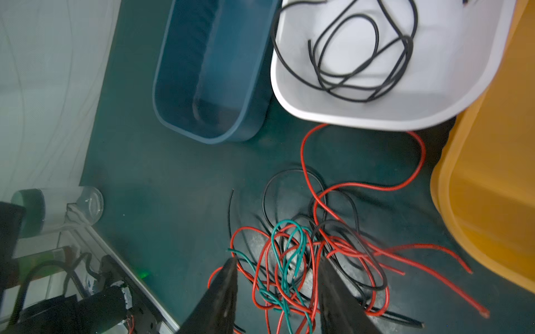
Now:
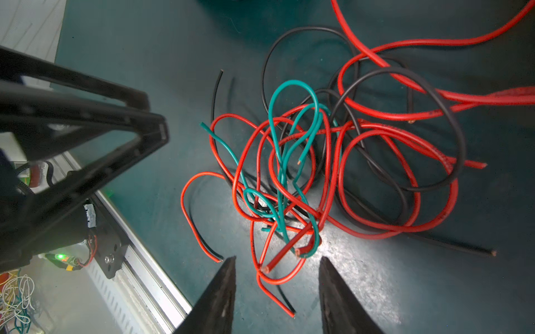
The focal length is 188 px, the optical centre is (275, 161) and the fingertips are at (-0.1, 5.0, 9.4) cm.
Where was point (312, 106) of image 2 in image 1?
[299, 229]
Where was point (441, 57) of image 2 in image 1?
[375, 195]
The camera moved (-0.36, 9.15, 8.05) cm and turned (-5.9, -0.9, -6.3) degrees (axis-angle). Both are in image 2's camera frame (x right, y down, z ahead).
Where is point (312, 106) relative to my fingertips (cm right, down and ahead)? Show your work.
Same point in image 1: (299, 229)
Lens distortion: small, but non-square pixels can throw off triangulation
Estimated depth ≈ 14.1 cm
Right of the camera ≈ 2.7 cm
Down from the camera ≈ -3.9 cm
Offset = (right, down, depth) - fingertips = (2.7, -3.9, 14.1) - (-0.1, 5.0, 9.4) = (2.8, -8.9, 4.7) cm
Would the fingertips close on that exact spot? no
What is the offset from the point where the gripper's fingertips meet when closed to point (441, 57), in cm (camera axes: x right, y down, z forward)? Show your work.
Same point in image 1: (375, 195)
Lens distortion: small
With the camera's turn undone = (375, 195) rotated by (5.9, 0.9, 6.3) degrees = (374, 186)
Disparity in y = 186 - 57 = 129 px
Pixels from centre = 186 - 161 = 25 px
Depth = (focal length × move down - pixels from centre × move ahead) / disparity = (188 × 9.15 - 25 × 8.05) / 129 = (1720.2 - 201.25) / 129 = 1518.95 / 129 = 11.8 cm
Right of the camera ≈ 10.5 cm
Down from the camera ≈ -6.2 cm
Offset = (right, down, depth) - fingertips = (10.5, -6.2, 11.8) - (-0.1, 5.0, 9.4) = (10.6, -11.2, 2.4) cm
Would the fingertips close on that exact spot? no
